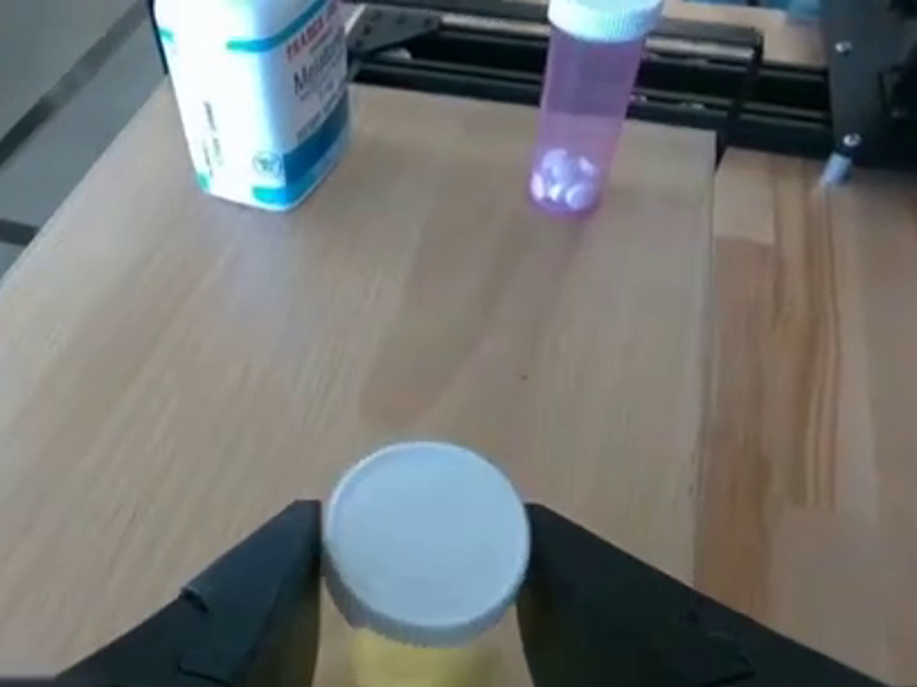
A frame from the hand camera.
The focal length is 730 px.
Q: Side of the pink bottle at (586, 113) with respect to the end effector: left or right?
A: Right.
Q: hmm, the larger white bottle at (251, 100)... left of my hand or right?
A: Left.
Q: What's the left-right separation from the fingertips to the shelf board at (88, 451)? No need to be exact.
A: Left 8 centimetres.
Q: how far in front of the tool tip is the larger white bottle at (251, 100), along the approach
No need to be exact.
A: 11 centimetres.
Q: The shelf board: how far in front of the fingers, along the direction the hand points? No need to be exact.
A: 7 centimetres.
Q: In the wrist camera, up or down from the end effector centerline, how far is the pink bottle at (586, 113)? No need to be exact.
A: Up 6 centimetres.
Q: whats the distance to the white cap from the gripper fingers
No need to be exact.
A: 2 centimetres.
Q: How far from the camera would you say the pink bottle at (586, 113) is? No need to be exact.
A: 20 centimetres.
